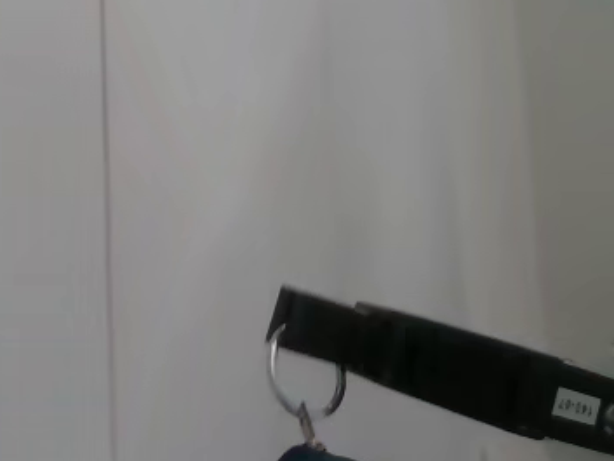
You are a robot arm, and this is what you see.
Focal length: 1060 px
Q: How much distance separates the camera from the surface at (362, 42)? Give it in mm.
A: 1144 millimetres
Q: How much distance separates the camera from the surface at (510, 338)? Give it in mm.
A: 1484 millimetres
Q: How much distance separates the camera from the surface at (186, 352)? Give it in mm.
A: 772 millimetres
